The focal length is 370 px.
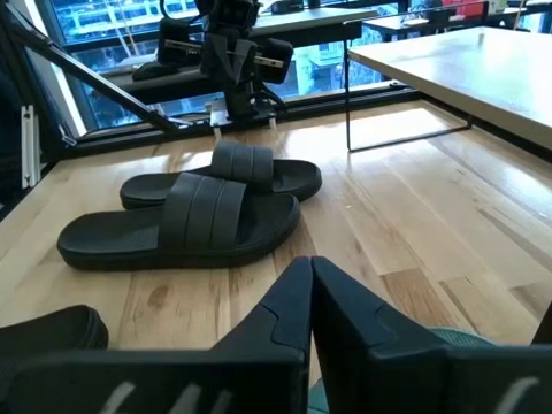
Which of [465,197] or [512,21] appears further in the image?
[512,21]

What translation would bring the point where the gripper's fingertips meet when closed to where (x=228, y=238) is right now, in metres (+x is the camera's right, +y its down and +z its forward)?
(-0.055, 0.010, 0.239)

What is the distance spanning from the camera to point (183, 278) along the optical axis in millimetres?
357

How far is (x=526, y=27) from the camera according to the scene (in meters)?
2.626

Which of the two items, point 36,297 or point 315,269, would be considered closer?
point 315,269

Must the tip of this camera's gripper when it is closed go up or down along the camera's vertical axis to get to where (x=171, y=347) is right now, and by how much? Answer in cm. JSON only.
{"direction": "down", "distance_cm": 8.9}

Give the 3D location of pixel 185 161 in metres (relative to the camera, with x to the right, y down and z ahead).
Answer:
(-0.149, -0.075, 0.620)

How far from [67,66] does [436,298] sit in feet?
2.177

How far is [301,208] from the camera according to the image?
0.440 m

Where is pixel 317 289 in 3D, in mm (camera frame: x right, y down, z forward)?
(10, 19, 86)

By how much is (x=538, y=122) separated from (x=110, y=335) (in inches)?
13.25

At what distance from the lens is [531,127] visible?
21.1 centimetres

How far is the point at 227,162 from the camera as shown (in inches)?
16.91

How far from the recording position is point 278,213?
400mm

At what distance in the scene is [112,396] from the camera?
3.6 centimetres

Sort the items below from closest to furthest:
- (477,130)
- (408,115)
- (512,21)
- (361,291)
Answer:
(361,291) < (477,130) < (408,115) < (512,21)

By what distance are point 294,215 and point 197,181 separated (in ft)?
0.355

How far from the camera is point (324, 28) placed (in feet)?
3.317

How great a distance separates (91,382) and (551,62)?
1.325ft

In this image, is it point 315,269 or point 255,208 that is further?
point 255,208

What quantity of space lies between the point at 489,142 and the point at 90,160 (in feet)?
2.192

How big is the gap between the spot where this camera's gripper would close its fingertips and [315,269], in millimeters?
15

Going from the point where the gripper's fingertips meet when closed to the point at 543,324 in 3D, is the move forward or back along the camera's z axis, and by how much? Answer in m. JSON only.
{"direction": "forward", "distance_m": 0.116}

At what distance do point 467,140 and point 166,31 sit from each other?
0.457 metres

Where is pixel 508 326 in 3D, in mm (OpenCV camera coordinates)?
(167, 85, 263)

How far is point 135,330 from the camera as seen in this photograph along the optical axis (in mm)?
306

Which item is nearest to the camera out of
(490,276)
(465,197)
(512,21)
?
(490,276)
